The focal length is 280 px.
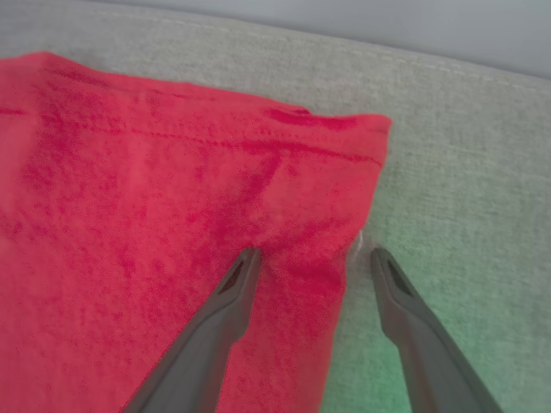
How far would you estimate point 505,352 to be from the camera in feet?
0.364

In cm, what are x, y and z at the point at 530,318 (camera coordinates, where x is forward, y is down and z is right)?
(11.2, 5.0, 11.3)

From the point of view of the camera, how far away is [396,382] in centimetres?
11.1

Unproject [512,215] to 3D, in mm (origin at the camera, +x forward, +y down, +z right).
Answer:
(115, 4, 107)

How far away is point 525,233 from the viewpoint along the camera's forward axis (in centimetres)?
11.6

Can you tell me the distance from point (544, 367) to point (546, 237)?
5.8cm

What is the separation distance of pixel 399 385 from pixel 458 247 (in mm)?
63

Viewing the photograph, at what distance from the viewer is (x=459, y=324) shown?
113 mm

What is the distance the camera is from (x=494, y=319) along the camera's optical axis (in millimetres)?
112

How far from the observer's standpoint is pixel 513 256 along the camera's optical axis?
0.116 m

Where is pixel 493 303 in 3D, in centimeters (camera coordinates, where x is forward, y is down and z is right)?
(11.3, 4.3, 9.5)

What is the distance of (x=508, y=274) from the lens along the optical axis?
4.53 inches

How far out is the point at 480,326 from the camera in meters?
0.112

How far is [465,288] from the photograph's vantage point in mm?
113
